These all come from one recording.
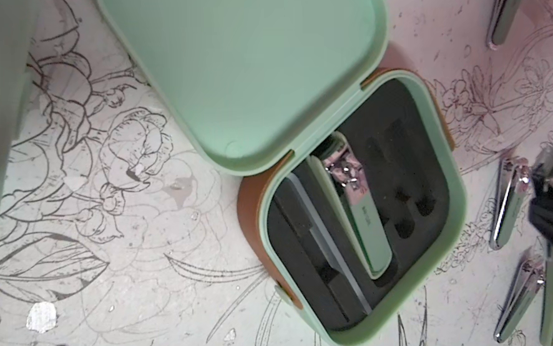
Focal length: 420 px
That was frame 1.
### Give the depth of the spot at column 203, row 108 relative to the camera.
Somewhere near 17.3cm.

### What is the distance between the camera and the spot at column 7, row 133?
That's 11.2cm.

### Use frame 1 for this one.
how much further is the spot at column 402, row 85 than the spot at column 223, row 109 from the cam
3.3cm behind.

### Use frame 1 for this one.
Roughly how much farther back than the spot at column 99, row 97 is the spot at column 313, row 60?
by 4.7cm

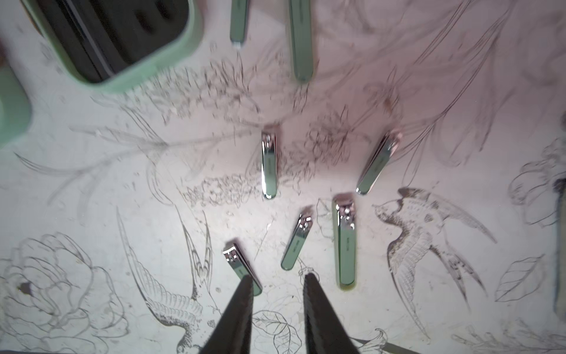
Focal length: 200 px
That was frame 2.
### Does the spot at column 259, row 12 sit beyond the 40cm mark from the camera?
no

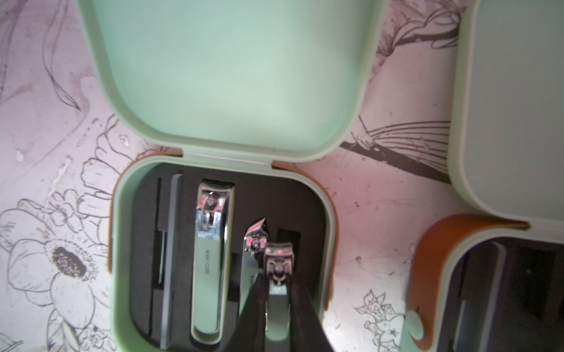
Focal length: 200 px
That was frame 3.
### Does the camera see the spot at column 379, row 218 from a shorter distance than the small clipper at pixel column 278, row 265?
no

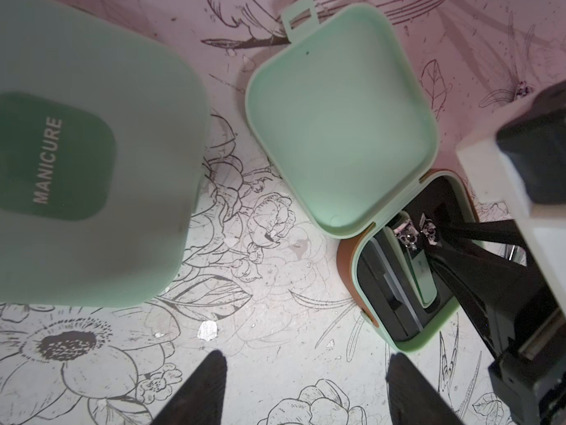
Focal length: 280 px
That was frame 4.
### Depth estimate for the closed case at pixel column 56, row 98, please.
10.9cm, roughly.

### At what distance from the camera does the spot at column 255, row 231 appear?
The depth is 16.9cm.

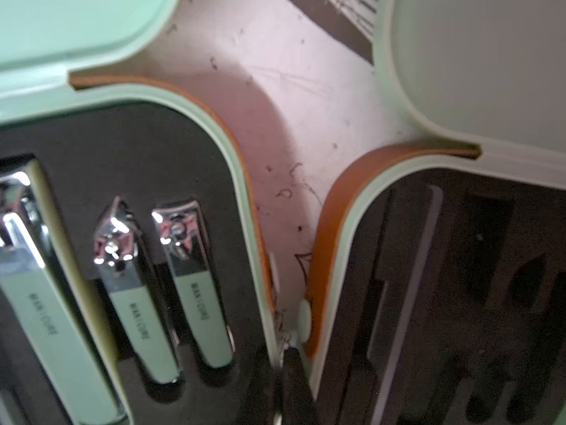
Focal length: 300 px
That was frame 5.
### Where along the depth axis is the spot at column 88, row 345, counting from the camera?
Somewhere near 8.5cm.

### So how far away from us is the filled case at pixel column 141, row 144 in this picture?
Close to 7.0cm.

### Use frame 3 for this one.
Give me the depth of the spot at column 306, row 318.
Maybe 6.7cm.

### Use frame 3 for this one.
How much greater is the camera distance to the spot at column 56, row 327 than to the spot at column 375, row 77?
The spot at column 56, row 327 is 2.3cm farther back.

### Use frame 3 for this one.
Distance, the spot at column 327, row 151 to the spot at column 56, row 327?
Somewhere around 19.6cm.

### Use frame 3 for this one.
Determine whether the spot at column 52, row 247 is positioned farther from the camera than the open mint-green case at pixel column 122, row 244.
yes

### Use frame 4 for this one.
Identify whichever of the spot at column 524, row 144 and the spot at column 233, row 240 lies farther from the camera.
I think the spot at column 233, row 240.

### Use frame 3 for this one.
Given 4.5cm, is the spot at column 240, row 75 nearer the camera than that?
no

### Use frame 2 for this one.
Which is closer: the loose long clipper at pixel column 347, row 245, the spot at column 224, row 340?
Looks like the spot at column 224, row 340.

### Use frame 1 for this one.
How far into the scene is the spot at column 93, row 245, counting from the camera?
Its depth is about 16.1cm.

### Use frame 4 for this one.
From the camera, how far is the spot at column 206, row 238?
16.2cm, roughly.

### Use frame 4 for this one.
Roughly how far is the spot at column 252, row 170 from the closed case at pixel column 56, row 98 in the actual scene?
Estimated: 8.5cm.

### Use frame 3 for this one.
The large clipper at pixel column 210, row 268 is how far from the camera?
Estimated at 10.1cm.

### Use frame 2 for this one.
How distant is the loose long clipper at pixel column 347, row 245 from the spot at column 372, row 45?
About 15.6cm, straight-line.

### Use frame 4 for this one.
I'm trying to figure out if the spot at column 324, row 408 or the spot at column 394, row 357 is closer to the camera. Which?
The spot at column 394, row 357.

